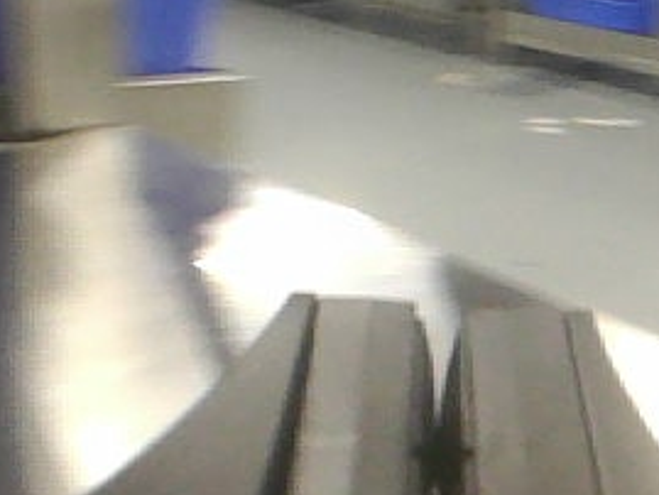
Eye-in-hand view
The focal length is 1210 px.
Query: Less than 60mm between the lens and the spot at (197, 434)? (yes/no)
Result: no
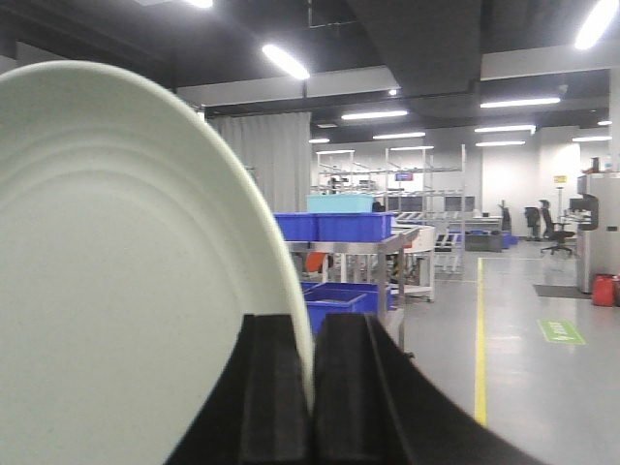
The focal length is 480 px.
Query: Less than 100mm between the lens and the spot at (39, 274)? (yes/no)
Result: no
